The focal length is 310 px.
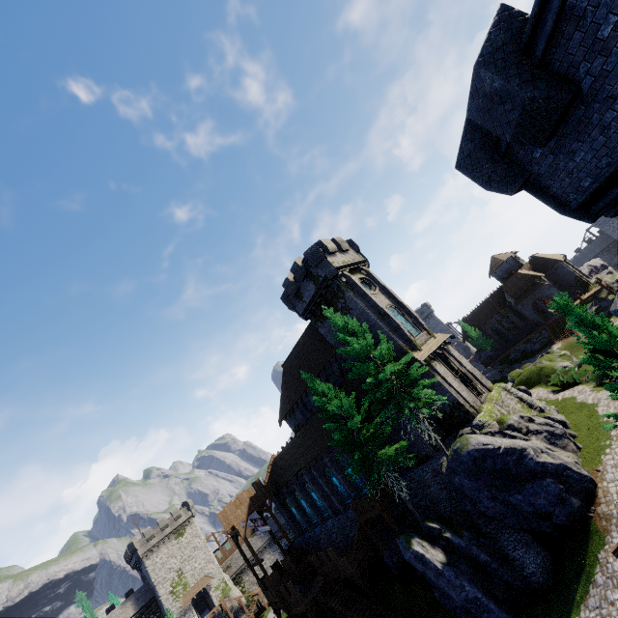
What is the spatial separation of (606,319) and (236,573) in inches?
2852

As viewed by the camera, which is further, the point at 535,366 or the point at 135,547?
the point at 135,547

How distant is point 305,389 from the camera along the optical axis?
35031mm

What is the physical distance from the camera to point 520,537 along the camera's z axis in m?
19.3

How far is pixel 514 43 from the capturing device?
568 cm

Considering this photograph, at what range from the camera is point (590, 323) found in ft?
46.4

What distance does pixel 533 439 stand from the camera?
67.6ft

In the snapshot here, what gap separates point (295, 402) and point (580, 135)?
1369 inches

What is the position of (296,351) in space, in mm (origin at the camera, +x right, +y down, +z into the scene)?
(-1526, 5310, 39062)

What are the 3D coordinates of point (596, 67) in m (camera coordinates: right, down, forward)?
(4.49, -3.78, 4.82)

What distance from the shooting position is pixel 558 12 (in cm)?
456

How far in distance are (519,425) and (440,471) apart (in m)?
6.41

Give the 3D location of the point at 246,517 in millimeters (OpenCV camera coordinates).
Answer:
(-6954, 23234, 34500)

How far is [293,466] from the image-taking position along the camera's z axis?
1421 inches

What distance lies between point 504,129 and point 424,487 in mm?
25331

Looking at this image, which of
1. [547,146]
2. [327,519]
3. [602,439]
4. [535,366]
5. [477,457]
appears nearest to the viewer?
[547,146]

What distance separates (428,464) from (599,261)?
55442 millimetres

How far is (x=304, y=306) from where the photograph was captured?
31.9m

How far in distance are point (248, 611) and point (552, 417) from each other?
6172cm

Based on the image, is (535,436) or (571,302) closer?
(571,302)

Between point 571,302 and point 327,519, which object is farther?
point 327,519

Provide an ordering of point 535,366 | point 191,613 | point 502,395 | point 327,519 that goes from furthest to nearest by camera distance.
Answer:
1. point 191,613
2. point 535,366
3. point 327,519
4. point 502,395

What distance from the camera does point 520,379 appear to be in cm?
3766
